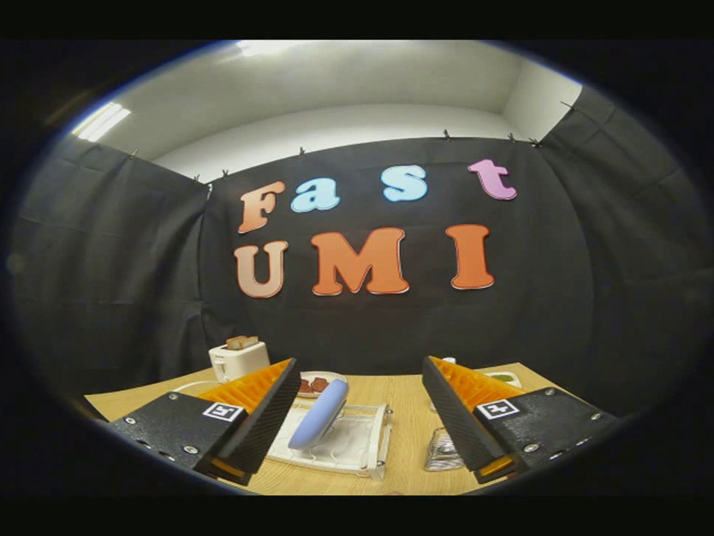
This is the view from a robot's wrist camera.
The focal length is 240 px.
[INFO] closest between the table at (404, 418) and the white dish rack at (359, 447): the white dish rack
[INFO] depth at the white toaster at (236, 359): 587 millimeters
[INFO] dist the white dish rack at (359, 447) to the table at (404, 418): 167 millimeters
